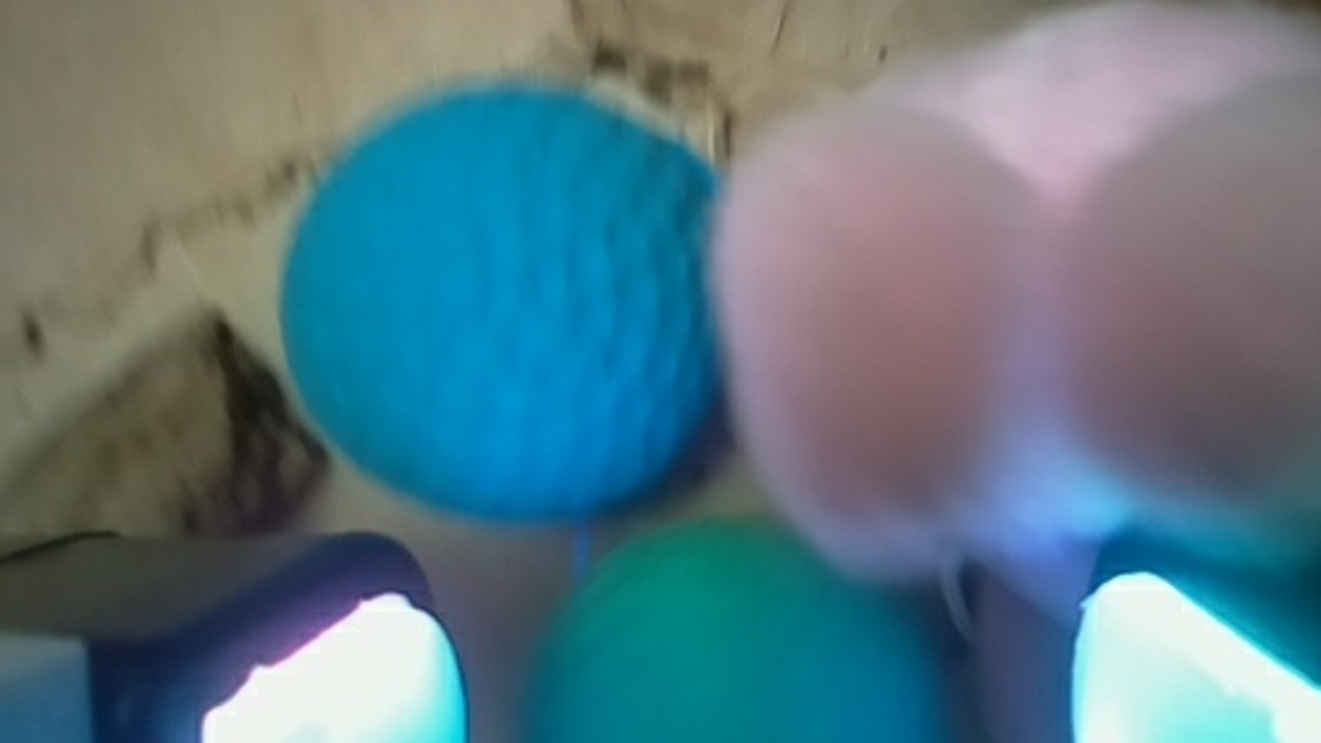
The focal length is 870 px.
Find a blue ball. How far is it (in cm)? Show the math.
Position in the image: (500, 316)
Endpoints: (496, 87), (502, 518)
Size in the image = sqrt((502 - 496)^2 + (518 - 87)^2) = 431 px
True size: about 4.1 cm
Distance from the camera = focal length * true size / size in the image = 870 * 4.1 / 431 = 8.3 cm
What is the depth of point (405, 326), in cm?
7.8
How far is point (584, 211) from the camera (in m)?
0.080
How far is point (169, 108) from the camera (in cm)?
9.8
